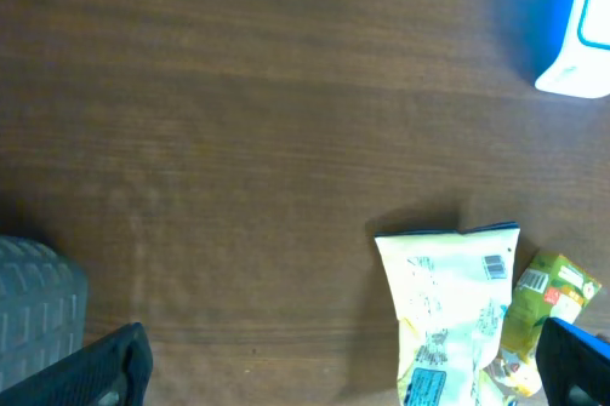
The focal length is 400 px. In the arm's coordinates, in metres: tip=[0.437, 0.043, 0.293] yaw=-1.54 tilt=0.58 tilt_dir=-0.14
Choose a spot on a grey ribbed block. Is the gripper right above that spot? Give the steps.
Grey ribbed block: at (21, 285)
Going straight down, the gripper lands at: (311, 270)
Error right in the picture ≈ -0.203 m
Error up in the picture ≈ -0.006 m
Picture right, in the arm's axes = (cos(yaw), sin(yaw)) = (cos(-1.54), sin(-1.54)) = (0.031, -1.000)
Picture up, in the arm's axes = (-sin(yaw), cos(yaw)) = (1.000, 0.031)
Move = error right × picture right + error up × picture up = -0.203 × (0.031, -1.000) + (-0.006) × (1.000, 0.031) = (-0.012, 0.203) m
New position = tip + move = (0.437, 0.043) + (-0.012, 0.203) = (0.425, 0.246) m
Distance to move = √((-0.012)² + 0.203²) = 0.203 m
Lined up (within 0.02 m)? 0.203 ≥ 0.02, so no
